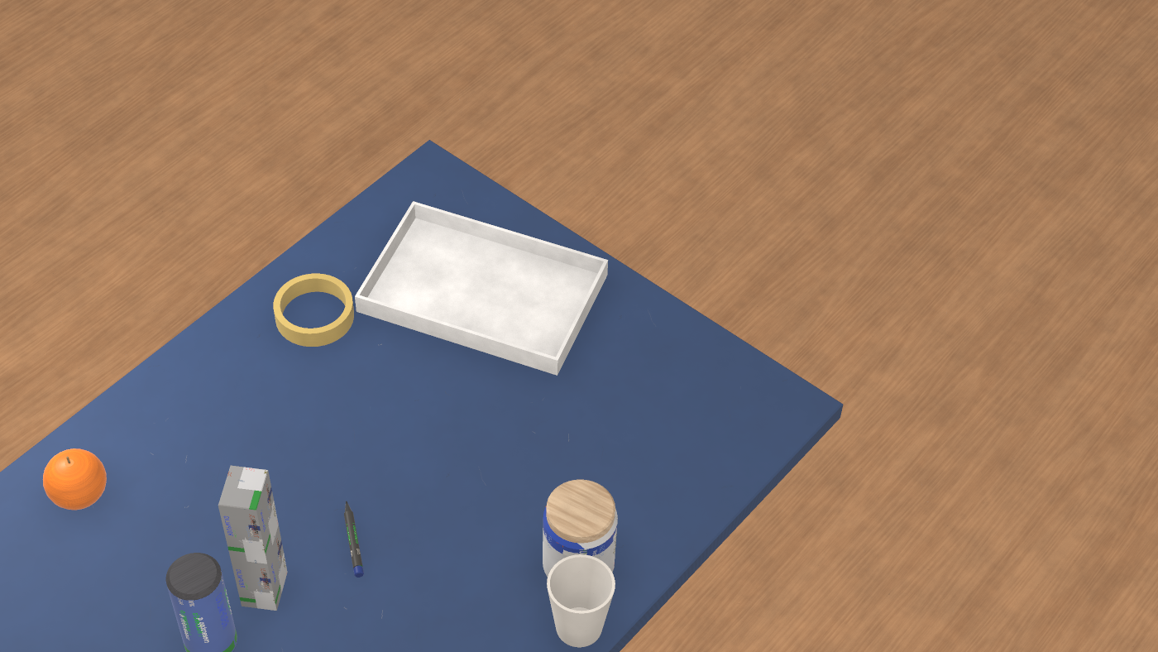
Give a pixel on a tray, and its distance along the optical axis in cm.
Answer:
[483,287], 215.8 cm

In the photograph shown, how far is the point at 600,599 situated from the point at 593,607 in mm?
25

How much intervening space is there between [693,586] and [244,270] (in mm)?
978

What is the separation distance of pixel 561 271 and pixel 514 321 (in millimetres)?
95

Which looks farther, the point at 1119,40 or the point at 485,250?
the point at 1119,40

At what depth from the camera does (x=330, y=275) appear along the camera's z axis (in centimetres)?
213.6

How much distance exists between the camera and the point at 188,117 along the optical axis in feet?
11.090

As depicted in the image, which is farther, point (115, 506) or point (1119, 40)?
point (1119, 40)

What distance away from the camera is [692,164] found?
333.4 centimetres

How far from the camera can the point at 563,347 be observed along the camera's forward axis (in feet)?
6.797

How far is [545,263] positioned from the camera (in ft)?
7.167

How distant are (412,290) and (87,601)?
528 millimetres

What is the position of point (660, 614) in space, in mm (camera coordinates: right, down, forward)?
(123, 433, 2731)

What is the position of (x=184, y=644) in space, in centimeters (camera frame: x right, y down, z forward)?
(-39.5, 32.0, 182.1)

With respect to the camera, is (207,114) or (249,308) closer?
(249,308)

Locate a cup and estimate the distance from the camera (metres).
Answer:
[580,593], 1.867 metres

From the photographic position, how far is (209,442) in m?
2.010

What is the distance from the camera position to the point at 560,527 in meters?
1.819

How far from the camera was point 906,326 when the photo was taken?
3.100 meters
